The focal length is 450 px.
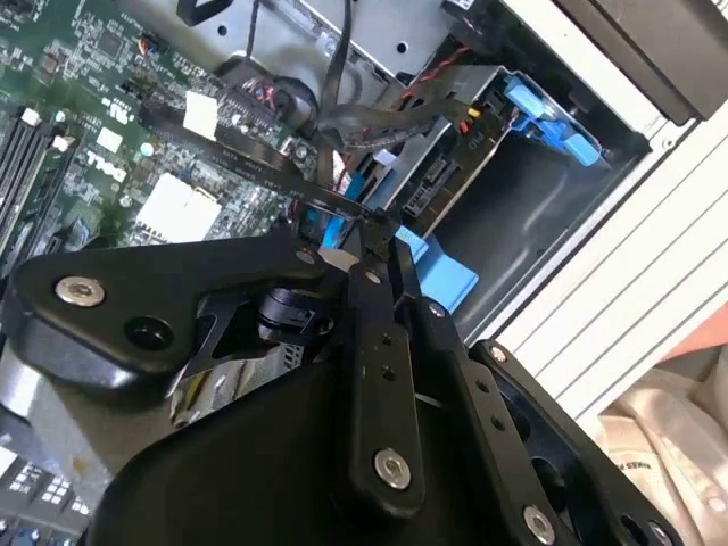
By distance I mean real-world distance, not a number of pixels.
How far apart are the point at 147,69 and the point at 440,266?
8.81 inches

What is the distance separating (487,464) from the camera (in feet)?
0.238

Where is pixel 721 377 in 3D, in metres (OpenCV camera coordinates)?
(0.594, 0.173, 0.737)

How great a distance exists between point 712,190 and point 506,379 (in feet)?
1.235

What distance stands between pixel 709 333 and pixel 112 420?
2.165 feet

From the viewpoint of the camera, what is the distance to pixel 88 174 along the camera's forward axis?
302 mm

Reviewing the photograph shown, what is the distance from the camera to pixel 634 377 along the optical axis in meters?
0.454

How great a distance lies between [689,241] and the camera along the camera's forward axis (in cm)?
38.8

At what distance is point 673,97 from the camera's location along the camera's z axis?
16.4 centimetres

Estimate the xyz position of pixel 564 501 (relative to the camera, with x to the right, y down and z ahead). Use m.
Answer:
(0.041, 0.046, 0.090)

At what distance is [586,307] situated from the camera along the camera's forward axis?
0.409 metres

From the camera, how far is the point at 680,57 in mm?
158

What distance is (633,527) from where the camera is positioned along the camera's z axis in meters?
0.078

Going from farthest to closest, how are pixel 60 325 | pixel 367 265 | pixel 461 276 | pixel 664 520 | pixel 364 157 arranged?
pixel 364 157 > pixel 461 276 > pixel 367 265 > pixel 664 520 > pixel 60 325

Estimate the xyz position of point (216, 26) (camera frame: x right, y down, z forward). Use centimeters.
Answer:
(-9.3, -15.6, 28.2)

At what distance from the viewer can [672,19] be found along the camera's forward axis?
6.03 inches

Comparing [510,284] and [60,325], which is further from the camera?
[510,284]

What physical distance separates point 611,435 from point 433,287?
527 mm

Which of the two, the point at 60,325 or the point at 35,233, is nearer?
the point at 60,325

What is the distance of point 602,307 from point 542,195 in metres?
0.233

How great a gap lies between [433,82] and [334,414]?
20.3 centimetres

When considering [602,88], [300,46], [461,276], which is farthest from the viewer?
[300,46]
